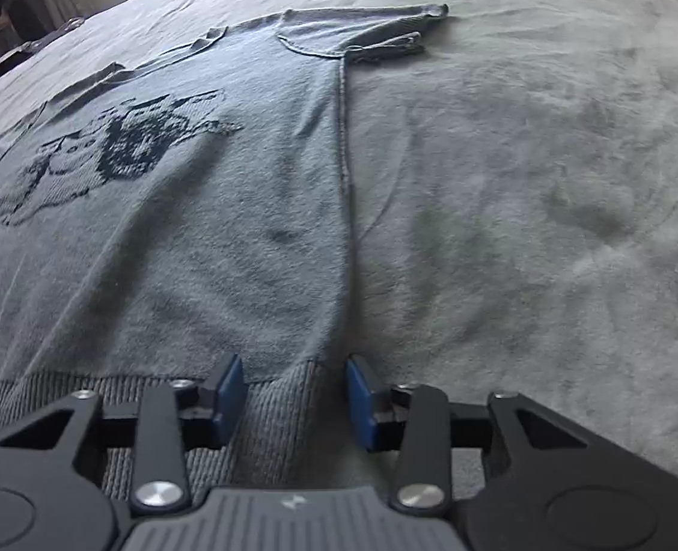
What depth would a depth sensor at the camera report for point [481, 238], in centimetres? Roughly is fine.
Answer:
Somewhere near 19cm.
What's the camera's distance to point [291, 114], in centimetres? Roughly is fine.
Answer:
I'd say 29cm.
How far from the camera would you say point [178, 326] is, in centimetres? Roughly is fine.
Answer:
About 18cm from the camera.
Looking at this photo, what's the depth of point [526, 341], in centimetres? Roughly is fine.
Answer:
I'd say 15cm.
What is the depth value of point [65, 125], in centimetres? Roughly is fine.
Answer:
41cm from the camera.
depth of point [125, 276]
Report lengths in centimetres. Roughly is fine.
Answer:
21cm from the camera.
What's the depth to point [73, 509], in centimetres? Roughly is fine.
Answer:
Around 5cm.
